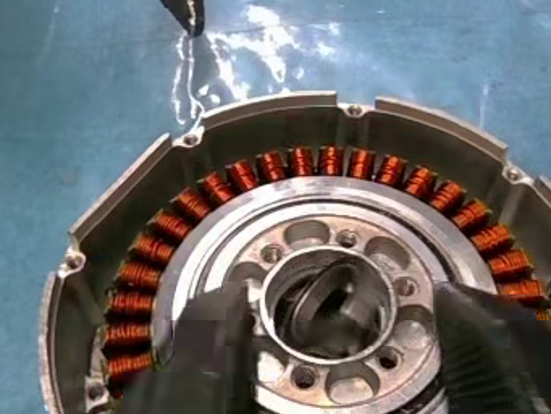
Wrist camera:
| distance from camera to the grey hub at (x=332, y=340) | 10.5cm |
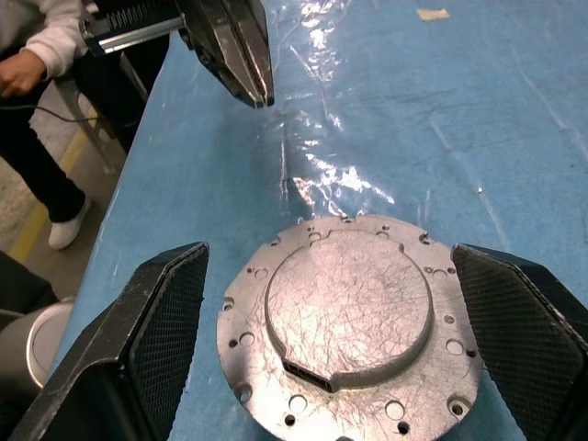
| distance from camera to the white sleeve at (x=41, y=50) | 101.7cm |
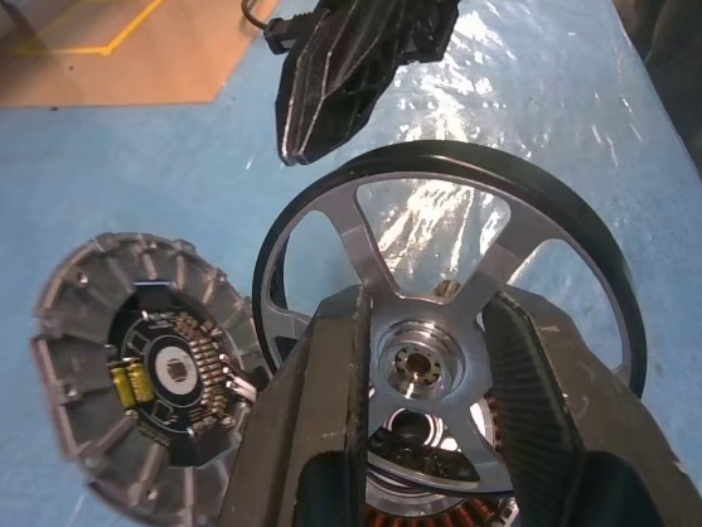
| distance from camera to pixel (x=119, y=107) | 43.0cm |
